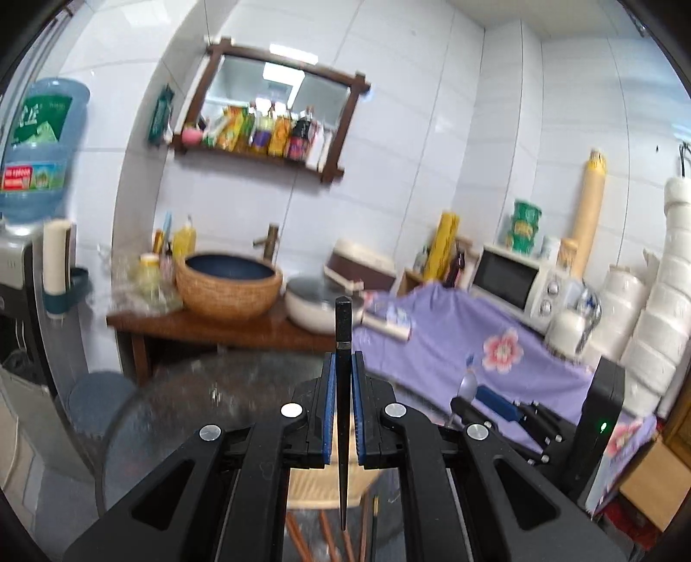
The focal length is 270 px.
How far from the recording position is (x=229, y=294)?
71.5 cm

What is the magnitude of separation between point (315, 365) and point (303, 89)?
1.127 meters

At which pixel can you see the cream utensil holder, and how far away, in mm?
[320,491], 290 mm

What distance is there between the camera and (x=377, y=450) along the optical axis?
6.3 centimetres

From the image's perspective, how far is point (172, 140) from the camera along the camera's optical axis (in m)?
0.760

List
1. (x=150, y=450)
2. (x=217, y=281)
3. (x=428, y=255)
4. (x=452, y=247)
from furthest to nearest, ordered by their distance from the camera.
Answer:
1. (x=428, y=255)
2. (x=452, y=247)
3. (x=217, y=281)
4. (x=150, y=450)

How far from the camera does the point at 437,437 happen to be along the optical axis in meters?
0.063

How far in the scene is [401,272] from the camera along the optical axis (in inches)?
56.85

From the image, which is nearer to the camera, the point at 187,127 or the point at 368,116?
the point at 187,127

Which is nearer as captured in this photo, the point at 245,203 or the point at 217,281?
the point at 217,281

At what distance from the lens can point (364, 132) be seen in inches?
42.89

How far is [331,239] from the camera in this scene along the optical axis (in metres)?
1.228

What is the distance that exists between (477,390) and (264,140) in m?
1.046

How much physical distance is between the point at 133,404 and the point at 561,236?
1689mm

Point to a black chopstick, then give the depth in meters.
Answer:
(344,345), 0.109 meters

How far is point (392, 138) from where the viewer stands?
1.143 m

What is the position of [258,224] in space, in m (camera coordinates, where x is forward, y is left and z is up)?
(1.082, 0.377, 0.287)

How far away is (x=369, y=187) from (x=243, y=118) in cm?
66.2

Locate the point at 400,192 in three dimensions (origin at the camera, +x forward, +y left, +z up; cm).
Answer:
(126.6, -28.5, 50.2)
